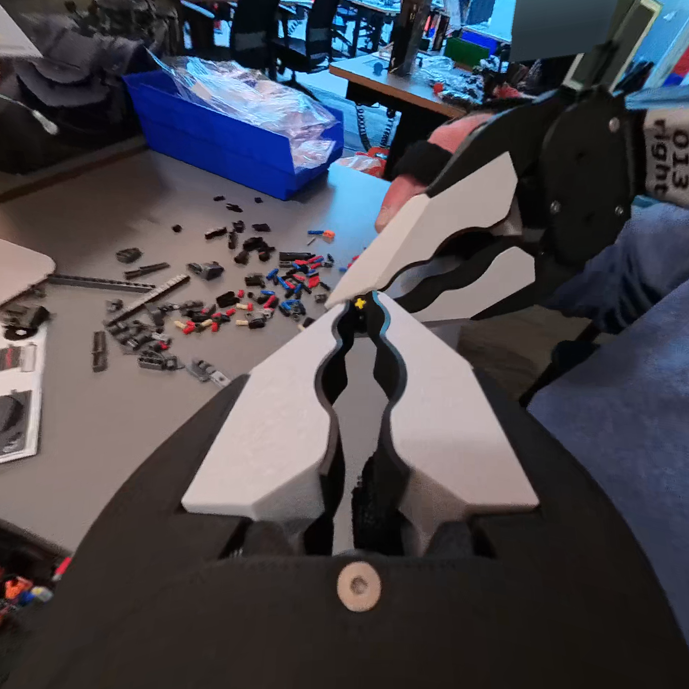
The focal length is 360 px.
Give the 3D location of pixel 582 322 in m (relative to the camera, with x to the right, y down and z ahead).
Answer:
(1.299, -0.118, 1.871)

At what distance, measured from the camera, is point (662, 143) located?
0.472 ft

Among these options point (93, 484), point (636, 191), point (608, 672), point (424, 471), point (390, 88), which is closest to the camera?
point (608, 672)

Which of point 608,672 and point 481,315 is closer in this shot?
point 608,672

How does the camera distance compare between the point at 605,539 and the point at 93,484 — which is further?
the point at 93,484

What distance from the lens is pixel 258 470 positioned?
0.071 metres

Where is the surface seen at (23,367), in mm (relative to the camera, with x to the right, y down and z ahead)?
(-265, 19, 313)

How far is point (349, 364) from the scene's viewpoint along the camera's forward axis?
381 mm

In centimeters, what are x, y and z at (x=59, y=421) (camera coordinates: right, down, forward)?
(-21.8, 5.9, 29.0)

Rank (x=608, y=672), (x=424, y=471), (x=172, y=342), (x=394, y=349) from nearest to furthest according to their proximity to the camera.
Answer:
(x=608, y=672)
(x=424, y=471)
(x=394, y=349)
(x=172, y=342)

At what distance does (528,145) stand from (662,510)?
0.721ft

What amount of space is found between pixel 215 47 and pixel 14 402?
2.780 metres

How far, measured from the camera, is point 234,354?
0.364 meters

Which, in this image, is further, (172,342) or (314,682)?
(172,342)

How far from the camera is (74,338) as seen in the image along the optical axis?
344 millimetres

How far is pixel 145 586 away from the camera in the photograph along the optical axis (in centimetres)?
5.5

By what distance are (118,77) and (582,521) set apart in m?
0.784

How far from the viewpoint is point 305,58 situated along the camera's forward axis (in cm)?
277.0

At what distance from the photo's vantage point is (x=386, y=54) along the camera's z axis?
75.35 inches

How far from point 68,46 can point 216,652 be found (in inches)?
28.13

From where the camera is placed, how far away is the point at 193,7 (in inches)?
75.05

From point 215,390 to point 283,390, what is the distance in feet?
0.868

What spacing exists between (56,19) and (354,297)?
0.622 meters
